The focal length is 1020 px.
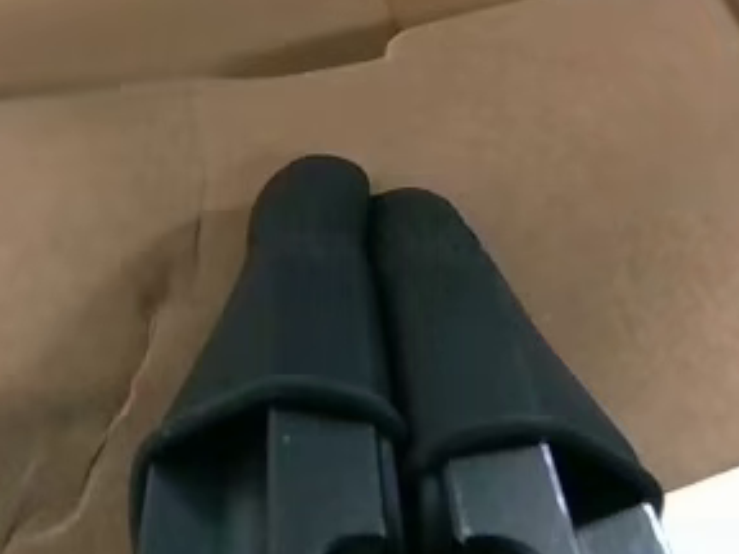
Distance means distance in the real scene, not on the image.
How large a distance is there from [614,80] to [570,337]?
0.117 ft

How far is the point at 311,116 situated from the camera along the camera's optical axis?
0.115 m

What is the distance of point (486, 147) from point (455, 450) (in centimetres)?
6.1

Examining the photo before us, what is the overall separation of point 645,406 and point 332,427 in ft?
0.185

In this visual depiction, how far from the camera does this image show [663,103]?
0.415 ft

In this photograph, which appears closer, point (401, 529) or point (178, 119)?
point (401, 529)

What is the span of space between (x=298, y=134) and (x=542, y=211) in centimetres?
2.9

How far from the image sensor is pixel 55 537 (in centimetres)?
9.0

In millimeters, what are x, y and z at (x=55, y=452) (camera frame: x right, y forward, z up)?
(-29, 93, -16)

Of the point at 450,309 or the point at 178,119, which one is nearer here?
the point at 450,309

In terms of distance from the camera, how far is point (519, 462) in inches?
2.48

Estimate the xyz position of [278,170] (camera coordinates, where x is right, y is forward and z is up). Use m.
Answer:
(-0.010, 0.107, 0.011)

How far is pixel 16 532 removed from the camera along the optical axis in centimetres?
9.0

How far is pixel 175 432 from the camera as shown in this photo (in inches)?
2.53

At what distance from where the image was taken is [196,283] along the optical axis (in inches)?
4.06

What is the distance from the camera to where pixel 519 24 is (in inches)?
5.09

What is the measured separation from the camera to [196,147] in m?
0.108

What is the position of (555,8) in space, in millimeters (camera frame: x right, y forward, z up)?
(24, 133, 35)

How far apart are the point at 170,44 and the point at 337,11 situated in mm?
43
